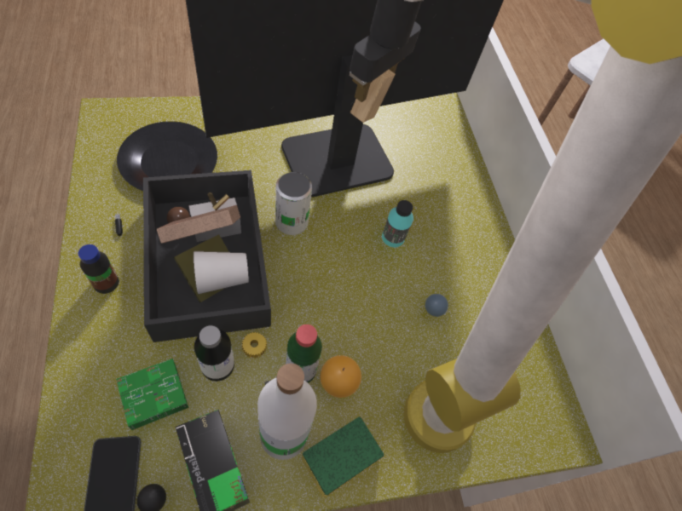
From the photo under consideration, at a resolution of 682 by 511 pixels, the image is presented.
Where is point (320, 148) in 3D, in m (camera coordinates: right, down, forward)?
(-0.045, -0.238, 1.118)

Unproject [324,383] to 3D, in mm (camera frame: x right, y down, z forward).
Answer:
(-27, 208, 814)

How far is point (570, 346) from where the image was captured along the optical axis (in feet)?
2.975

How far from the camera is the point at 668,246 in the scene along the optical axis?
2.048 m

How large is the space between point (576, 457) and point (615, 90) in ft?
2.350

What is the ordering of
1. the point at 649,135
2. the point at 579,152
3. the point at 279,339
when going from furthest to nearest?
the point at 279,339, the point at 579,152, the point at 649,135

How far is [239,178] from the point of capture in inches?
38.65

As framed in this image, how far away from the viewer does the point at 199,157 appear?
1068 mm

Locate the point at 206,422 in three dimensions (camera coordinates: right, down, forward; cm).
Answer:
(-19.6, 24.5, 73.5)

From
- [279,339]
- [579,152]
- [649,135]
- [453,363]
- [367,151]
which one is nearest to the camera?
[649,135]

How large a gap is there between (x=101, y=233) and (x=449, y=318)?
2.227 feet

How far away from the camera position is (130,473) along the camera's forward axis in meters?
0.744

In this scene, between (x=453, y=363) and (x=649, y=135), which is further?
(x=453, y=363)

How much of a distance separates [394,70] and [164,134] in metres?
0.592

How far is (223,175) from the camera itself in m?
0.966

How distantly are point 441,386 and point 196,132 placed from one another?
75.3 centimetres

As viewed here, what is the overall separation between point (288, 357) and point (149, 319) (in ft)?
0.759

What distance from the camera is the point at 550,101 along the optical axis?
1991 millimetres

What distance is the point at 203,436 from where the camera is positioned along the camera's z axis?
0.725 metres

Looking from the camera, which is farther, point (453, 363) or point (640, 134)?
point (453, 363)

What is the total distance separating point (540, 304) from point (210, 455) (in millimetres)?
499

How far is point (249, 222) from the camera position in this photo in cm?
100.3

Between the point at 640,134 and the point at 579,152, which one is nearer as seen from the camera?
the point at 640,134
